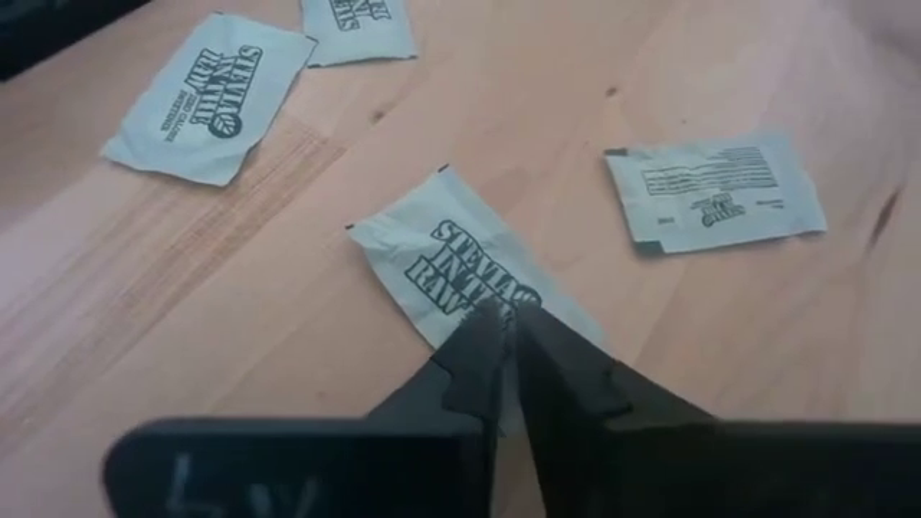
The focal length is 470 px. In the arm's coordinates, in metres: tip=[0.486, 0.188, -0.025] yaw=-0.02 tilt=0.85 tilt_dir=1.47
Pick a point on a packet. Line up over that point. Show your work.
Packet: at (446, 266)
Where the gripper would land: (506, 337)
Offset right in the image ≈ -0.016 m
Offset up in the image ≈ 0.006 m
Image right, in the arm's axes = (cos(yaw), sin(yaw)) = (cos(-0.02), sin(-0.02)) = (1.000, -0.020)
Image up, in the arm's axes = (-sin(yaw), cos(yaw)) = (0.020, 1.000)
Move = offset right × image right + offset up × image up = -0.016 × (1.000, -0.020) + 0.006 × (0.020, 1.000) = (-0.016, 0.006) m
New position = tip + move = (0.486, 0.188) + (-0.016, 0.006) = (0.470, 0.194) m
Length of the move = √((-0.016)² + 0.006²) = 0.017 m
Lined up before moving (within 0.02 m)? 0.017 < 0.02, so yes
